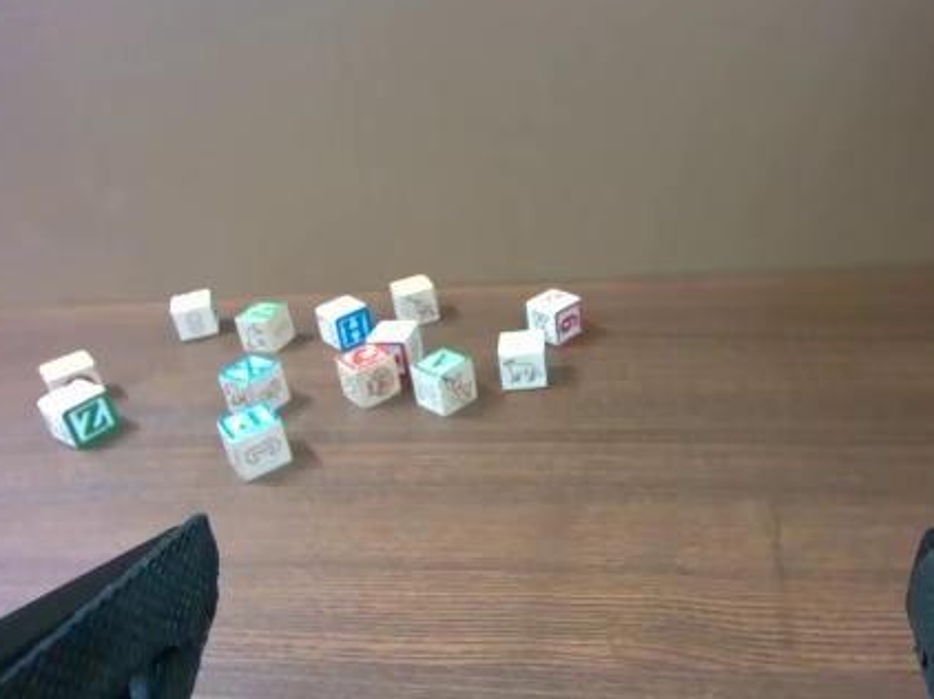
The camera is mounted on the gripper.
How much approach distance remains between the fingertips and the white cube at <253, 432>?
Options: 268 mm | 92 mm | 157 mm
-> 268 mm
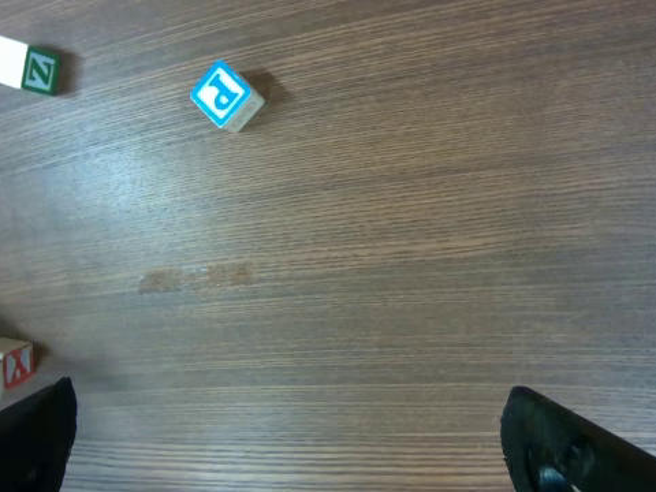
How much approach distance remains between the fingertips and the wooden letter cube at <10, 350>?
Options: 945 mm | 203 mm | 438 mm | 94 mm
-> 203 mm
